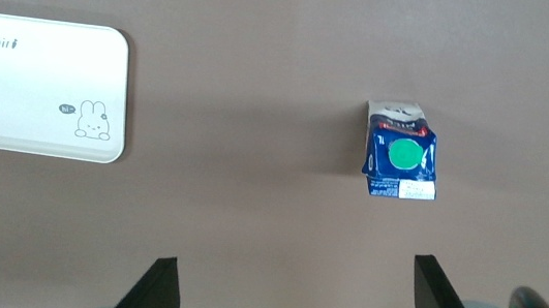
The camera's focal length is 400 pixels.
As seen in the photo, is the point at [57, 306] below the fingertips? Yes.
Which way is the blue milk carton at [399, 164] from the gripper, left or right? Right.
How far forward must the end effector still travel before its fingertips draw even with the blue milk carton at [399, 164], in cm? Approx. 25.9 centimeters.
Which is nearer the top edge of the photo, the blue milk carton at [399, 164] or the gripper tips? The blue milk carton at [399, 164].
